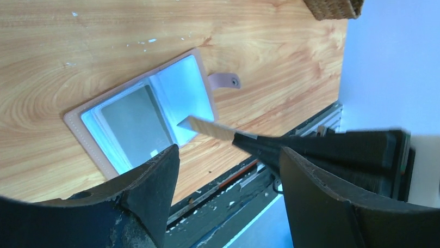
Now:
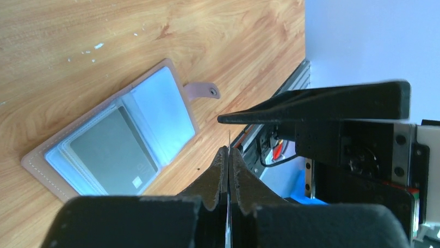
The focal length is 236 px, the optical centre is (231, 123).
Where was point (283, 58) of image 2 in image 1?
[313, 93]
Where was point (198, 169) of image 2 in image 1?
[209, 172]
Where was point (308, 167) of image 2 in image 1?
moved
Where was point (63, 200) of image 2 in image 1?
[91, 155]
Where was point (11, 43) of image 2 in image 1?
[93, 24]
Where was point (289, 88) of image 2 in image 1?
[315, 125]
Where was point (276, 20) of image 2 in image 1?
[312, 58]
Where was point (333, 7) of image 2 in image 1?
[372, 57]
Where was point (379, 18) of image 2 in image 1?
[418, 73]
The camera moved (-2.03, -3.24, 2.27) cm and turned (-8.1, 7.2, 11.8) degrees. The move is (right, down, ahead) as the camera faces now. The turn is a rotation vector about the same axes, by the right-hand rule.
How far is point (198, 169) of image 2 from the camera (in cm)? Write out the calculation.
In image 1: (209, 172)
Lens distortion: small
Corrected for the turn = (209, 172) rotated by (8.1, -7.2, -11.8) degrees = (187, 145)
Disparity in y = 145 - 169 = -24 px
Pixels from centre = 145 - 123 = 22 px
Depth = (focal length · move down - pixels from centre · move ahead) / disparity = (236 · (-3.24) - 22 · 2.27) / (-24) = (-764.64 - 49.94) / (-24) = -814.58 / (-24) = 33.9 cm
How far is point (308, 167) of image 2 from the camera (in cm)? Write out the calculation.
In image 1: it moved, so can't triangulate
Depth ≈ 21.5 cm
